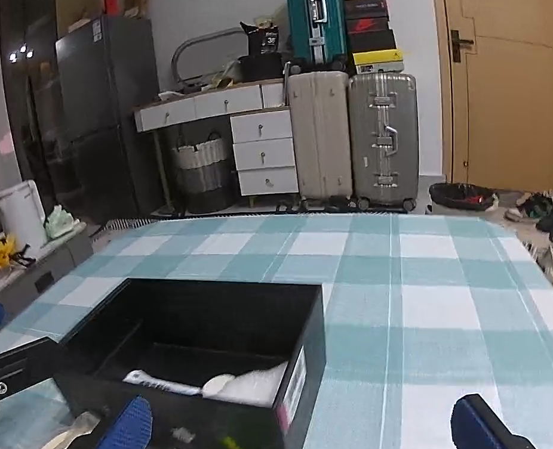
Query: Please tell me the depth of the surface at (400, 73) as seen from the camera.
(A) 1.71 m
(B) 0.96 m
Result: (A)
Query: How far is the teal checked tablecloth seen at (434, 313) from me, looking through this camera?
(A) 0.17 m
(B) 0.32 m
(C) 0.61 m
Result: (B)
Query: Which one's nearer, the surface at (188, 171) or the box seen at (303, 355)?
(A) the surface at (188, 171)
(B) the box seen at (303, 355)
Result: (B)
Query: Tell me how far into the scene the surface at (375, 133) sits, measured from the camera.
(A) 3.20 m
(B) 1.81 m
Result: (B)
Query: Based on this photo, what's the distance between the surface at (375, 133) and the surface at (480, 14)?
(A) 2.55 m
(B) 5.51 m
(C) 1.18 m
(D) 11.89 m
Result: (C)
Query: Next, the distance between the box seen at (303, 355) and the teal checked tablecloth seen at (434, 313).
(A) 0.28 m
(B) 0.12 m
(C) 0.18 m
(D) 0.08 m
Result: (C)
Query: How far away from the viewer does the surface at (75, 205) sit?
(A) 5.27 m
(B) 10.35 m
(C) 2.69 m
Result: (C)
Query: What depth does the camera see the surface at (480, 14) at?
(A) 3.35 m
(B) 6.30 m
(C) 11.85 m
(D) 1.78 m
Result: (D)
